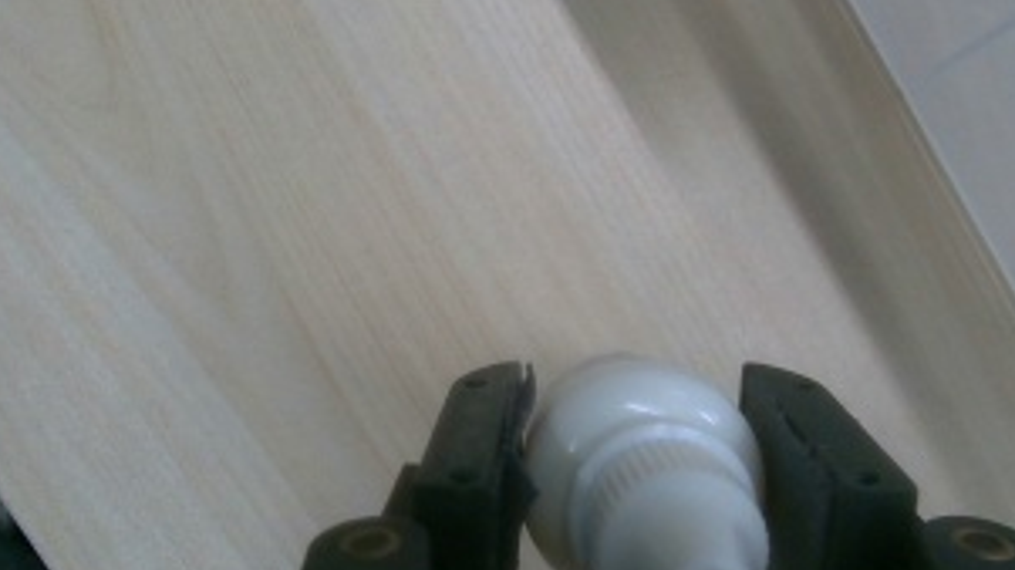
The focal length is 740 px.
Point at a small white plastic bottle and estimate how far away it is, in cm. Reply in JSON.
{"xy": [645, 490], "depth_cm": 7.7}
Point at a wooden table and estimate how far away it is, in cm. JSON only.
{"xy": [187, 220], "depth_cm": 15.5}
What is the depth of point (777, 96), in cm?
16.5
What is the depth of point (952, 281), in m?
0.170
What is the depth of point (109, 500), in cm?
15.5
